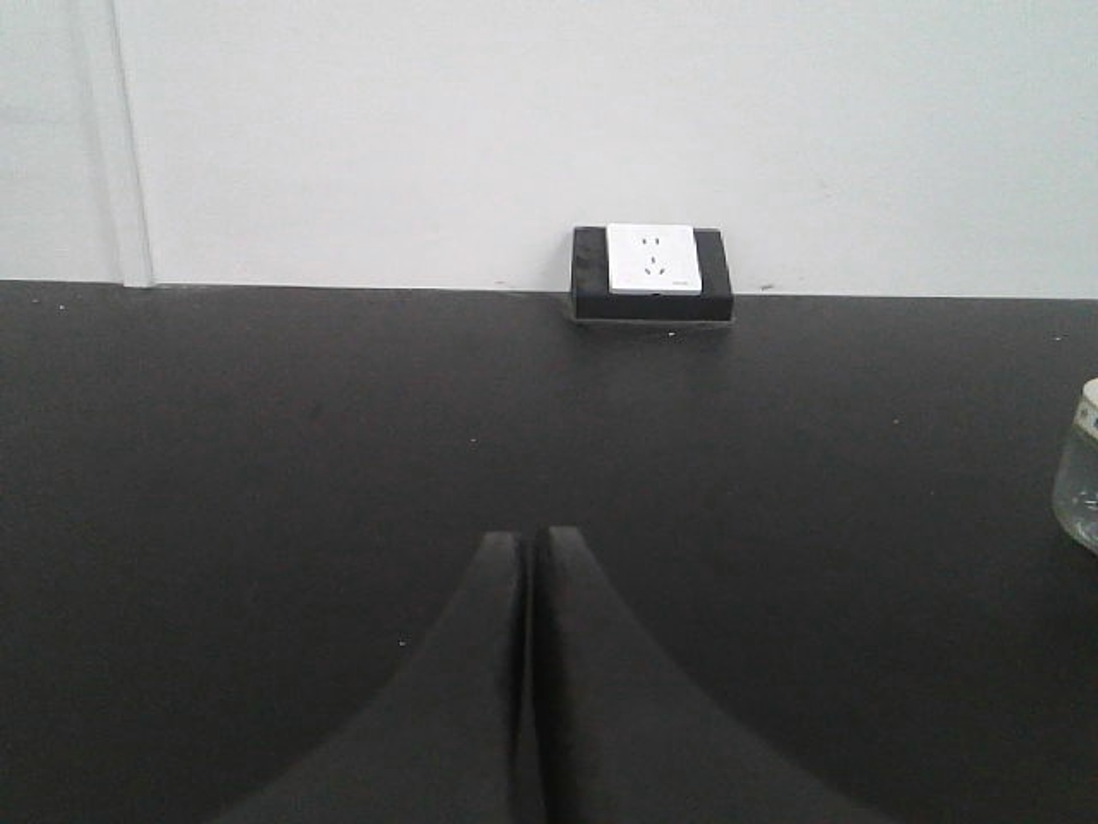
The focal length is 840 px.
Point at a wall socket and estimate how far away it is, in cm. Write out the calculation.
Position in the image: (654, 258)
Edges: (608, 259), (697, 259)
Apparent size = 697 - 608 = 89 px
Real size ≈ 8.6 cm
Depth = focal length * real size / apparent size = 840 * 8.6 / 89 = 81.2 cm
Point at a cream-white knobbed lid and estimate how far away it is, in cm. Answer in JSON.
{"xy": [1088, 404], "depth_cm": 42.9}
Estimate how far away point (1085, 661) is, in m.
0.367
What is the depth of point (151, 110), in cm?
80.5
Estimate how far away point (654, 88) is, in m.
0.800
